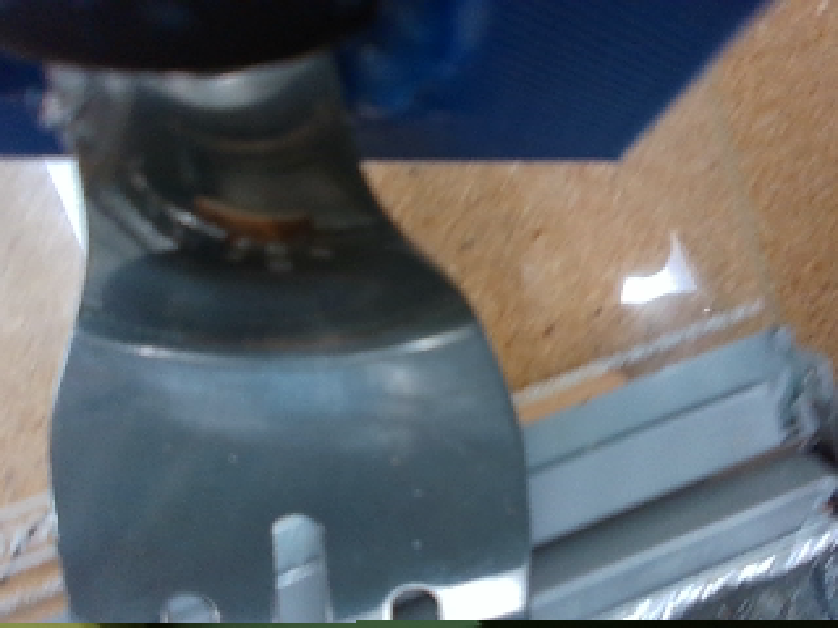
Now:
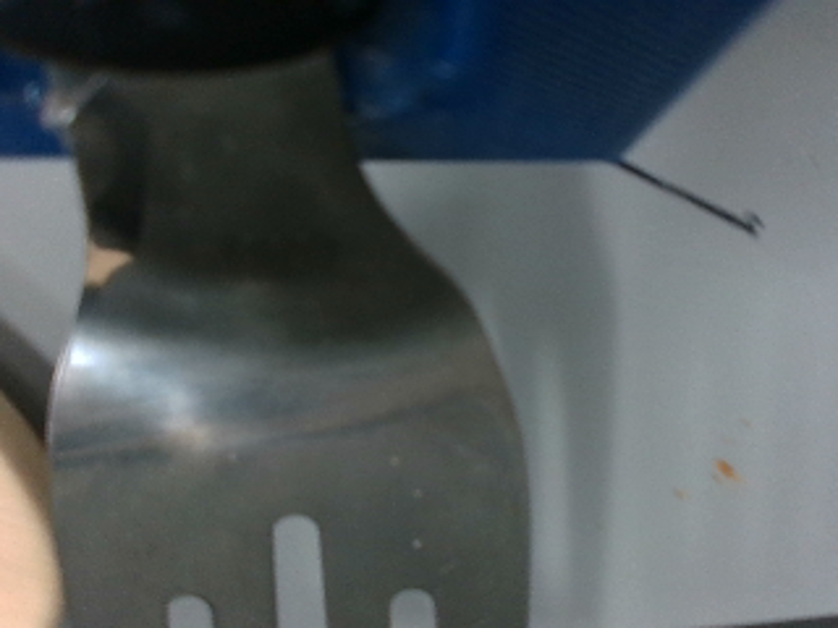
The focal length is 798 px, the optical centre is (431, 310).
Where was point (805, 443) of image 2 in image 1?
out of view
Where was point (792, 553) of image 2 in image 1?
out of view
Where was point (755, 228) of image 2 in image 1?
out of view
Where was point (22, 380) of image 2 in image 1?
out of view
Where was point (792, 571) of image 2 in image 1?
out of view
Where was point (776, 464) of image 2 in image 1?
out of view
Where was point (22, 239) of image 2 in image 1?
out of view
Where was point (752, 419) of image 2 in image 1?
out of view
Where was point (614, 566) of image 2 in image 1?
out of view
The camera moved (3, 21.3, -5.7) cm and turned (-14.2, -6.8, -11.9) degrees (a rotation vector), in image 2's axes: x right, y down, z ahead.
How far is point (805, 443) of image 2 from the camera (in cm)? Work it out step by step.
In image 1: out of view, so can't triangulate
Depth by eye ≈ 14.1 cm
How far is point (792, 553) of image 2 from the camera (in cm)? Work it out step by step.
In image 1: out of view, so can't triangulate
Depth by eye ≈ 15.2 cm
